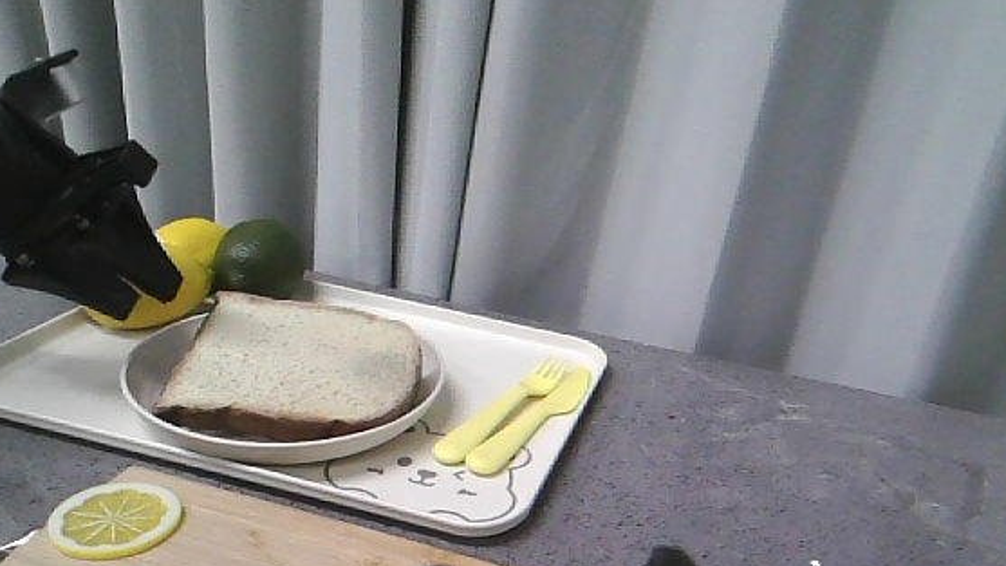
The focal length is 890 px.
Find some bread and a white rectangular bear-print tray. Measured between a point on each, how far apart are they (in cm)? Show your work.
Bread: pixel (273, 369), depth ≈ 53.1 cm
White rectangular bear-print tray: pixel (49, 378), depth ≈ 58.1 cm
Offset in the image plane ≈ 15.9 cm
Depth offset = 58.1 - 53.1 = 5.0 cm
Distance = sqrt(offset in the image plane^2 + depth offset^2) = sqrt(15.9^2 + 5.0^2) = 16.7 cm
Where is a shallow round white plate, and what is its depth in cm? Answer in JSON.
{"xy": [149, 364], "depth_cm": 56.7}
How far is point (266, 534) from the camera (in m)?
0.443
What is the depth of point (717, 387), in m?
0.677
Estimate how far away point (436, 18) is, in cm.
67.3
